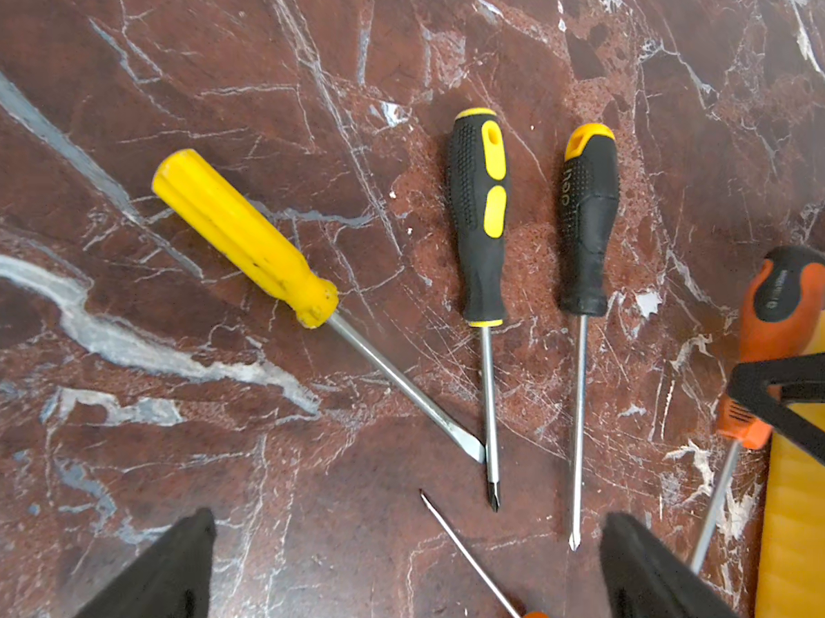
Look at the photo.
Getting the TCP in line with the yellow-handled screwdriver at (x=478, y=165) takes 3.0cm to the right and 4.2cm up.
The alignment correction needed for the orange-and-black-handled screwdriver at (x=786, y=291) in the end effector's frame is 19.5cm to the right and 2.5cm down.
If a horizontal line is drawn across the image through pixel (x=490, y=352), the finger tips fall below it.
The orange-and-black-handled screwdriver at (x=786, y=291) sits 24.4cm from the gripper's fingertips.
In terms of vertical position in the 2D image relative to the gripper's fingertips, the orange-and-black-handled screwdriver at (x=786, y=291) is further up.
